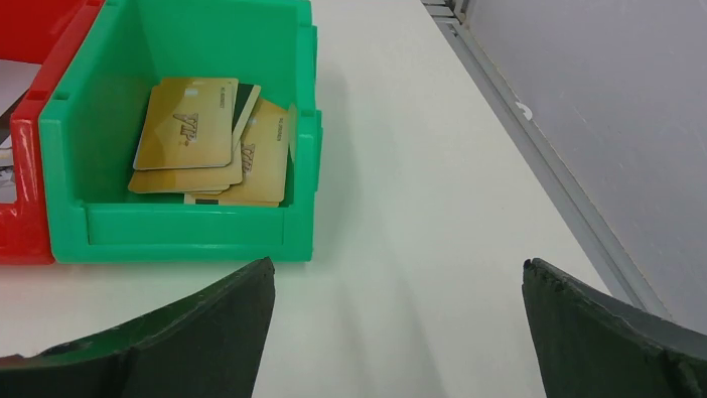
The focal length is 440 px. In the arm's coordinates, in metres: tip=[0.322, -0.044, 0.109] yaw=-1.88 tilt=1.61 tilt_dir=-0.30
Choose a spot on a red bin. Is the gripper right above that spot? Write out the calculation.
Red bin: pixel (37, 9)
Spot straight below the gripper: (362, 376)
Offset right in the picture ≈ -0.225 m
Offset up in the picture ≈ 0.193 m
Picture right, in the arm's axes = (cos(yaw), sin(yaw)) = (cos(-1.88), sin(-1.88)) = (-0.304, -0.953)
Picture up, in the arm's axes = (-sin(yaw), cos(yaw)) = (0.953, -0.304)
Move = offset right × picture right + offset up × picture up = -0.225 × (-0.304, -0.953) + 0.193 × (0.953, -0.304) = (0.252, 0.156) m
Goal = tip + move = (0.322, -0.044) + (0.252, 0.156) = (0.574, 0.112) m
Length of the move = √(0.252² + 0.156²) = 0.296 m
Lined up (within 0.02 m)? 0.296 ≥ 0.02, so no
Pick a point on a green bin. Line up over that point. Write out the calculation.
Green bin: pixel (173, 29)
Spot straight below the gripper: (362, 376)
Offset right in the picture ≈ -0.147 m
Offset up in the picture ≈ 0.202 m
Picture right, in the arm's axes = (cos(yaw), sin(yaw)) = (cos(-1.88), sin(-1.88)) = (-0.304, -0.953)
Picture up, in the arm's axes = (-sin(yaw), cos(yaw)) = (0.953, -0.304)
Move = offset right × picture right + offset up × picture up = -0.147 × (-0.304, -0.953) + 0.202 × (0.953, -0.304) = (0.237, 0.079) m
Goal = tip + move = (0.322, -0.044) + (0.237, 0.079) = (0.559, 0.035) m
Length of the move = √(0.237² + 0.079²) = 0.250 m
Lined up before moving (within 0.02 m)? 0.250 ≥ 0.02, so no
